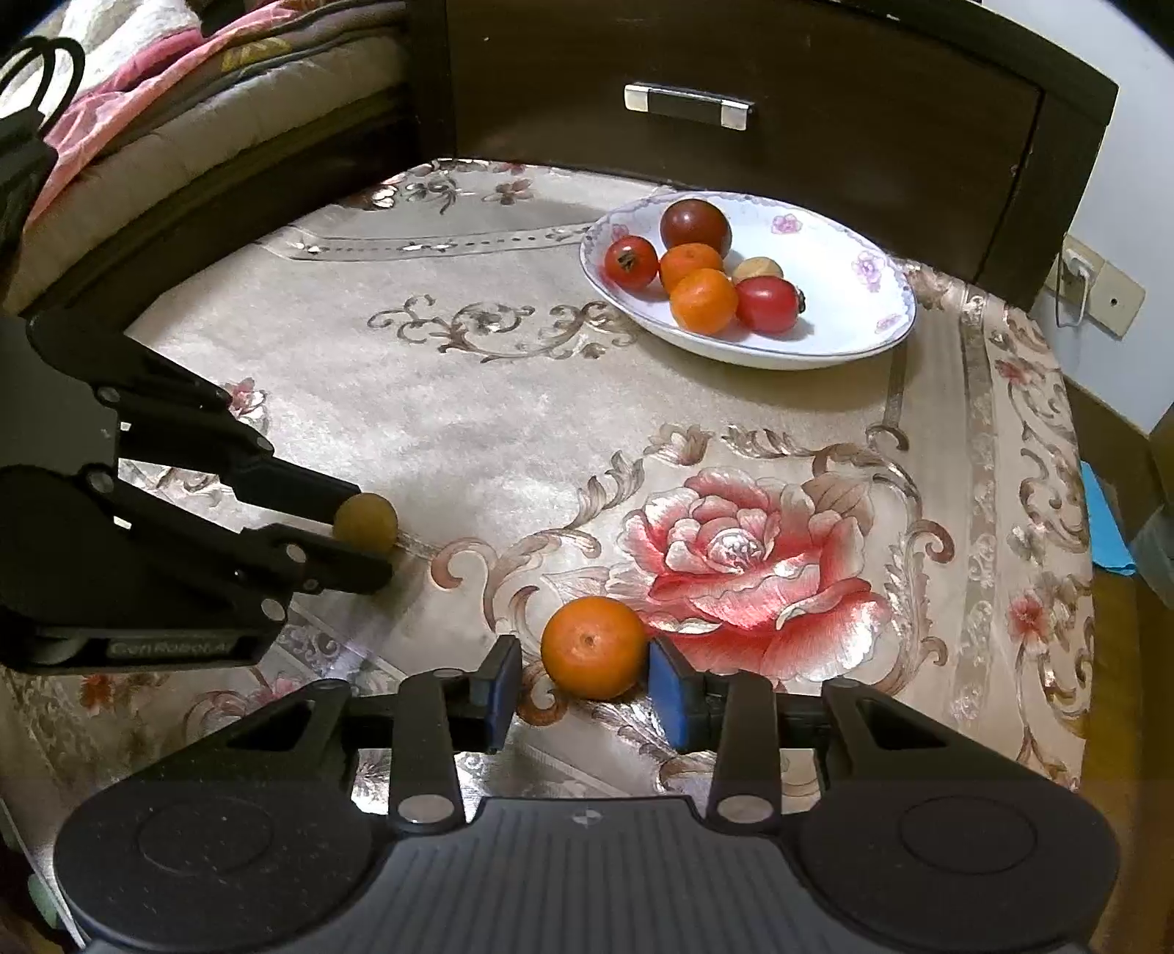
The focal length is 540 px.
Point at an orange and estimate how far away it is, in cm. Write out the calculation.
Pixel: (593, 643)
Opposite edges: (588, 698), (600, 597)
Span in the image = sqrt((600 - 588)^2 + (698 - 597)^2) = 102 px
Physical span: about 2.6 cm
Depth = focal length * physical span / span in the image = 540 * 2.6 / 102 = 13.8 cm
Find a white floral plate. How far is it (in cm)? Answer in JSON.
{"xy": [862, 310], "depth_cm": 25.5}
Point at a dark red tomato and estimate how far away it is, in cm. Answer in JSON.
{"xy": [629, 263], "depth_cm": 24.4}
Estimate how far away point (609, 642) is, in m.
0.130
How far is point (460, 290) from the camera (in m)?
0.291
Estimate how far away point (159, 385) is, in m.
0.128
